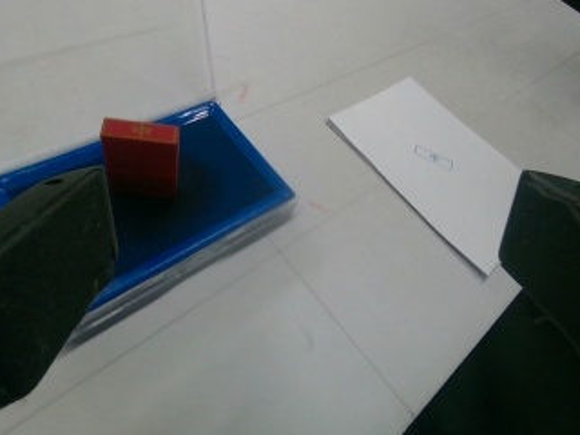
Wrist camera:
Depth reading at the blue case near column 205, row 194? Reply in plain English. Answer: Looks like 0.210 m.
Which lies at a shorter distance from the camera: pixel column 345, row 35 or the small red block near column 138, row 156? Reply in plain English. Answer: The small red block near column 138, row 156 is nearer.
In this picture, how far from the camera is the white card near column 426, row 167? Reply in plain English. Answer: Looks like 0.284 m.
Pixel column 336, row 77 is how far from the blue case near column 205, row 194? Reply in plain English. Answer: It's about 0.167 m.
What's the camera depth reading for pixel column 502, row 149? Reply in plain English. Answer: Its depth is about 0.321 m.
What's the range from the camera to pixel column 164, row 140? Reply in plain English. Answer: Somewhere near 0.174 m.
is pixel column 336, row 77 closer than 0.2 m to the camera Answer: No.
